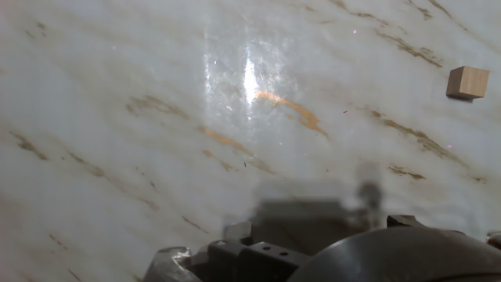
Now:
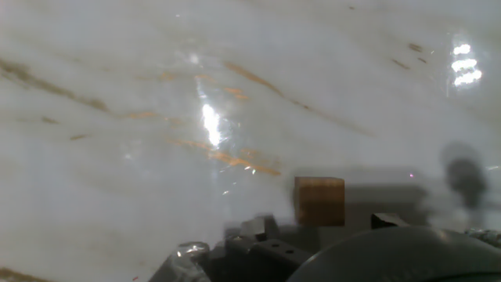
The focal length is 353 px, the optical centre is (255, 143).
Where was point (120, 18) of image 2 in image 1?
out of view
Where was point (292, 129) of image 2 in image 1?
[454, 41]
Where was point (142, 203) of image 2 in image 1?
[356, 69]
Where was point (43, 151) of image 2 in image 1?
[303, 27]
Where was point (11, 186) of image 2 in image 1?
[281, 44]
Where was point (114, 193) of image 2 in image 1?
[341, 60]
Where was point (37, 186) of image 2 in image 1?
[296, 47]
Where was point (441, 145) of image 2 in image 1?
out of view
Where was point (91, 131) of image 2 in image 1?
[334, 20]
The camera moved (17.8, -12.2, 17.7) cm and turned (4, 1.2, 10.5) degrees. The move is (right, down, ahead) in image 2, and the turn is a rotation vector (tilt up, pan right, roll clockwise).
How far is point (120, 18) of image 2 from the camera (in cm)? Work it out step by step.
Match in image 1: out of view, so can't triangulate
Estimated depth ≈ 26.2 cm
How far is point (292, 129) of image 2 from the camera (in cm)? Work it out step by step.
Match in image 1: (454, 41)
Lens distortion: small
Without the rotation = (454, 41) rotated by (-4, -1.2, -10.5) degrees = (422, 35)
Parallax in x = 422 - 292 = 130 px
Pixels from centre = 422 - 255 = 167 px
Depth = (focal length × move right - pixels from centre × move ahead) / parallax = (353 × 17.8 - 167 × 17.7) / 130 = (6283.4 - 2955.9) / 130 = 3327.5 / 130 = 25.6 cm
